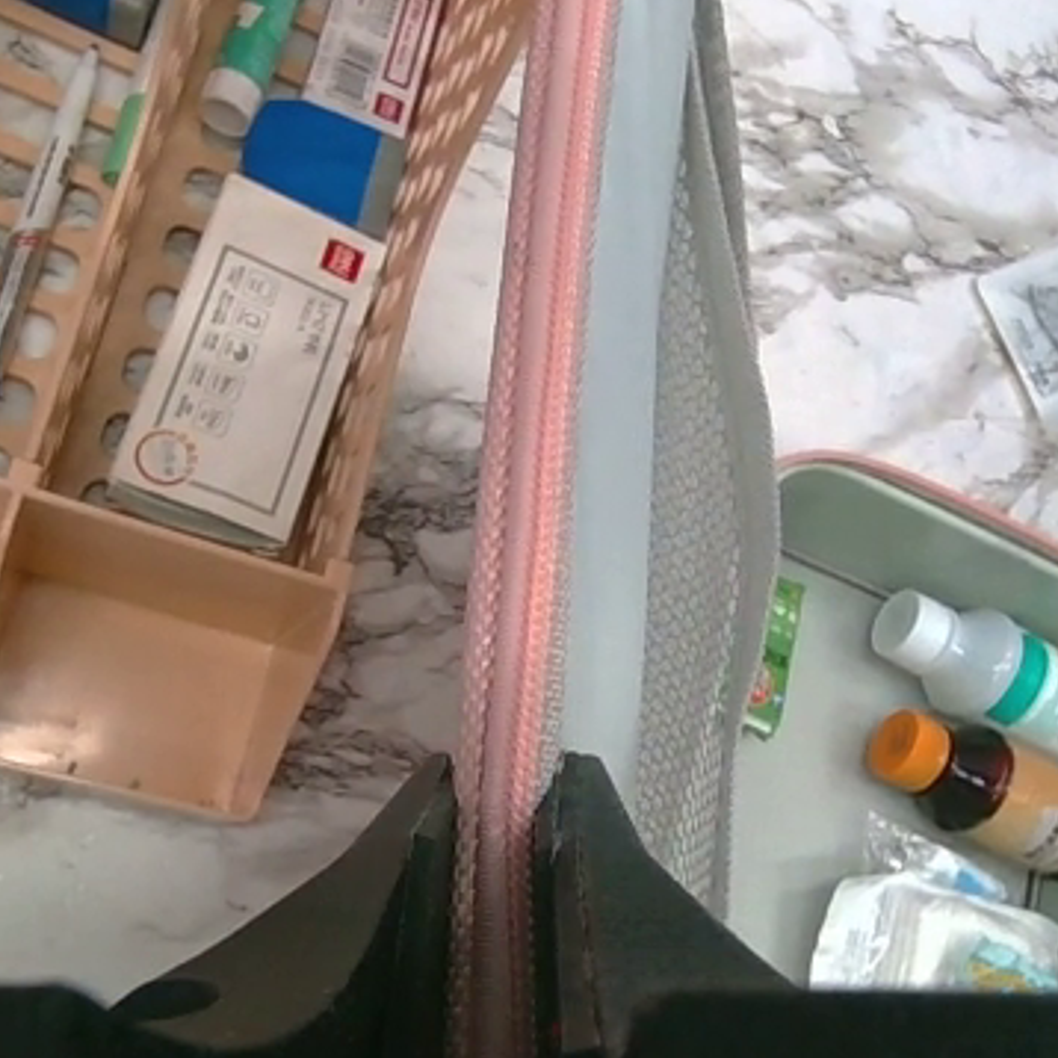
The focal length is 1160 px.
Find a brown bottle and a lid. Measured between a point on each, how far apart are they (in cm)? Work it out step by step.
Brown bottle: at (1015, 799), depth ≈ 44.5 cm
Lid: at (911, 752), depth ≈ 44.5 cm
Difference across the image ≈ 4.4 cm
Depth difference = 44.5 - 44.5 = 0.0 cm
Straight-line distance = √(difference across the image² + depth difference²) = √(4.4² + 0.0²) = 4.4 cm
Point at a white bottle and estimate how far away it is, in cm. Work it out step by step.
Position in the image: (982, 666)
Edges: (975, 719), (1013, 623)
Size in pixels = √((1013 - 975)² + (719 - 623)²) = 103 px
True size ≈ 4.1 cm
Depth = focal length · true size / size in pixels = 1160 · 4.1 / 103 = 46.2 cm
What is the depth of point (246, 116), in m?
0.39
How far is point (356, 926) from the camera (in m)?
0.09
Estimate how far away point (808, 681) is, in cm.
46.0
